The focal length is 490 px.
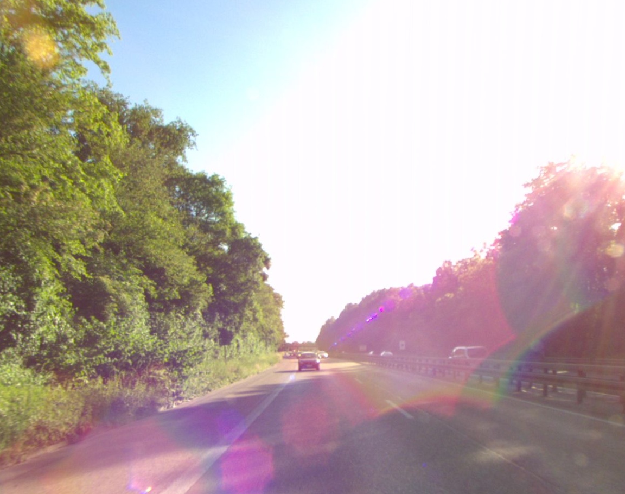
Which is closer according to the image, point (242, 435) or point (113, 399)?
point (242, 435)

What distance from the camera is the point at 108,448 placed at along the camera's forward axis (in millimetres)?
8509

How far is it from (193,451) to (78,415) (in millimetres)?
2867

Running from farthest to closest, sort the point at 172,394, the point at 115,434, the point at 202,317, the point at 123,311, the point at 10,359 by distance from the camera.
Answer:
the point at 202,317
the point at 123,311
the point at 172,394
the point at 10,359
the point at 115,434

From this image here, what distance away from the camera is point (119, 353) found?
15.4 m

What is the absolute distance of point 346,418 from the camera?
11.7 metres

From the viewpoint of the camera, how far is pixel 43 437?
7.91 meters

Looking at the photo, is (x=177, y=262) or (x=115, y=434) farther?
(x=177, y=262)

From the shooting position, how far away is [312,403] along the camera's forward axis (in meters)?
14.9

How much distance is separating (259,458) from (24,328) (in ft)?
33.2

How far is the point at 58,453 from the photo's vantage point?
829cm

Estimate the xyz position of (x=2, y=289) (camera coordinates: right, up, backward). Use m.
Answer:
(-8.14, -1.13, -12.72)

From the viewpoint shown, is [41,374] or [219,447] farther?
[41,374]

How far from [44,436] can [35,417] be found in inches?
14.0

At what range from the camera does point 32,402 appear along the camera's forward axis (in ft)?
29.5

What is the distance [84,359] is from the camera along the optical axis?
14.7 meters

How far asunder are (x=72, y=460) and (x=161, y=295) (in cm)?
1876

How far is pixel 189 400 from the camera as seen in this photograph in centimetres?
1503

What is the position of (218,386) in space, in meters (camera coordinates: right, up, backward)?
(-4.76, -6.39, -21.99)

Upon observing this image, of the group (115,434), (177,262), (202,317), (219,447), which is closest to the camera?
(219,447)

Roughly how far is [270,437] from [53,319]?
30.7 feet

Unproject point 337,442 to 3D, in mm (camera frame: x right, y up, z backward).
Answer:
(308, -3502, -8427)

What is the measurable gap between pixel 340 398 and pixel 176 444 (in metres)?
8.74
